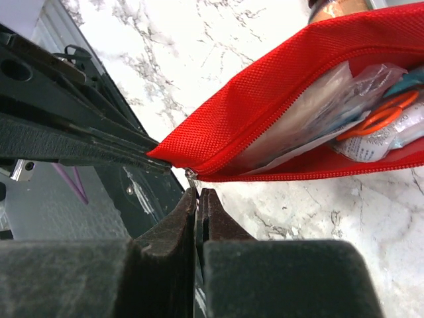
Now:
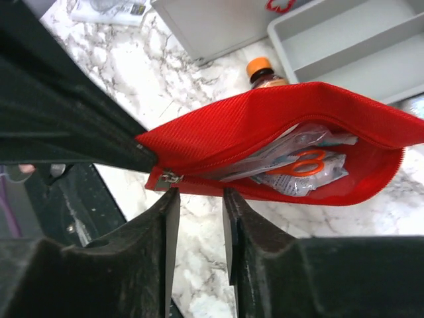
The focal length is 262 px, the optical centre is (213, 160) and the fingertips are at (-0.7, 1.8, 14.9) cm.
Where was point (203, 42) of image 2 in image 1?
out of view
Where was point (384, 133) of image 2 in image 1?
out of view
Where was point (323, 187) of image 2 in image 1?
[415, 141]
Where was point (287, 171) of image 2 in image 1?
[357, 133]
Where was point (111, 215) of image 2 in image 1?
[164, 177]
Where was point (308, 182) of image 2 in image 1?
[386, 139]
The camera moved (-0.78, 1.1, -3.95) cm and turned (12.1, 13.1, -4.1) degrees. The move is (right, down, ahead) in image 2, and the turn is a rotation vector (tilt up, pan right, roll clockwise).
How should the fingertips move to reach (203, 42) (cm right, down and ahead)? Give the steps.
In image 1: out of view, so can't triangulate
Estimated depth ≈ 31.9 cm
Right of the camera = (x - centre x) × depth / focal length = (203 - 213) × 31.9 / 262 = -1.2 cm
Down from the camera = (y - centre y) × depth / focal length = (42 - 160) × 31.9 / 262 = -14.4 cm
From the fingertips = (right, down, depth) - fingertips = (-1.2, -14.4, 31.9) - (-0.7, 1.8, 14.9) = (-0.5, -16.2, 17.0) cm
Would the fingertips close on that exact spot? no
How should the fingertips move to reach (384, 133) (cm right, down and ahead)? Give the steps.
In image 1: out of view, so can't triangulate
Estimated depth ≈ 14.2 cm
Right of the camera = (x - centre x) × depth / focal length = (384 - 213) × 14.2 / 262 = 9.3 cm
Down from the camera = (y - centre y) × depth / focal length = (133 - 160) × 14.2 / 262 = -1.5 cm
From the fingertips = (right, down, depth) - fingertips = (9.3, -1.5, 14.2) - (-0.7, 1.8, 14.9) = (10.0, -3.3, -0.7) cm
Would the fingertips close on that exact spot? no
